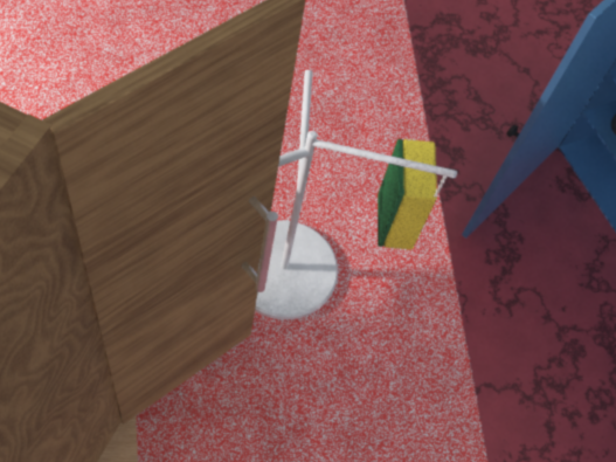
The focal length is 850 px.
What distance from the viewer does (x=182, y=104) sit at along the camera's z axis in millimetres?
600

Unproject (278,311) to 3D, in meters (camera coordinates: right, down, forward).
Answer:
(-0.040, 0.110, 1.156)

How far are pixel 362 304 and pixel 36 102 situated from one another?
58.7cm

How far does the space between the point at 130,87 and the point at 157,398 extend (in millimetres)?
616

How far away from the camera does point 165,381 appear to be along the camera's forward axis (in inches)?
41.23

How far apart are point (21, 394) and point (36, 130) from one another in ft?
0.864

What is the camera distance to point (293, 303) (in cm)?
116.5

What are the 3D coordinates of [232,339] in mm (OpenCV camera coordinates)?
(-99, 142, 1102)

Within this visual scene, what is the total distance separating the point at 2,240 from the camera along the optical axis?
531 mm

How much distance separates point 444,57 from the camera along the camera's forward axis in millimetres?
2324

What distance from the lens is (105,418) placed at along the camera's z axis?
98.2 centimetres

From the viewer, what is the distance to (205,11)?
56.06 inches

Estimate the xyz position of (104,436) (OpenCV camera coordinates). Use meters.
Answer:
(-0.247, 0.250, 1.018)

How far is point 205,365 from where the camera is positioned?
1108mm

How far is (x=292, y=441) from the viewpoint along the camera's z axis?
42.69 inches

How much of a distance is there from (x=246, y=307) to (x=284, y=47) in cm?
46.7
